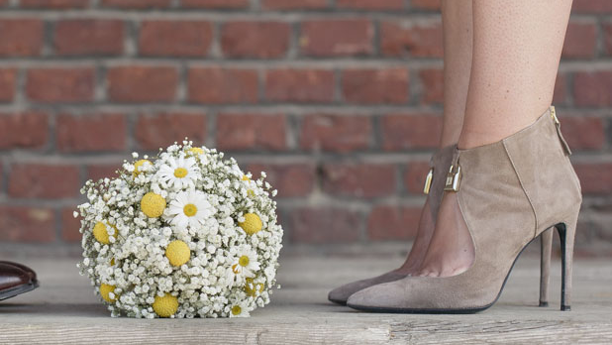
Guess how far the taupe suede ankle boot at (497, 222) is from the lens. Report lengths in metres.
1.35m
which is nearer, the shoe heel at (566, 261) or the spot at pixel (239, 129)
the shoe heel at (566, 261)
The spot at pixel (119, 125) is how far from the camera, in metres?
1.98m
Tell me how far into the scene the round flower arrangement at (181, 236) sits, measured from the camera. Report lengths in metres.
1.32m
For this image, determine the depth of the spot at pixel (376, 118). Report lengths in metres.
2.00m
